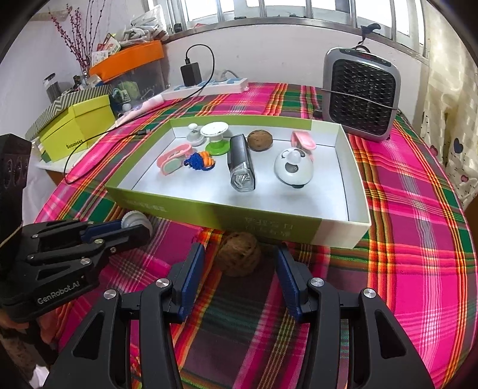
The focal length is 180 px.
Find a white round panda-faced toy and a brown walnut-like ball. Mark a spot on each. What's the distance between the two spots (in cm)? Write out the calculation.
White round panda-faced toy: at (292, 166), depth ≈ 16.6 cm
Brown walnut-like ball: at (238, 257), depth ≈ 11.0 cm
Difference in the image plane ≈ 8.4 cm
Depth difference = 16.6 - 11.0 = 5.6 cm
Distance = √(difference in the image plane² + depth difference²) = √(8.4² + 5.6²) = 10.1 cm
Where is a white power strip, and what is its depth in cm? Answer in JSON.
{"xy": [233, 85], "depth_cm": 37.8}
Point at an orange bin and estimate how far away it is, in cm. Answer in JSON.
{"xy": [108, 72], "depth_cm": 37.3}
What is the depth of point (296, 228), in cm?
11.8
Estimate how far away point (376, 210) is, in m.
0.14
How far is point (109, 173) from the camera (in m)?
0.24
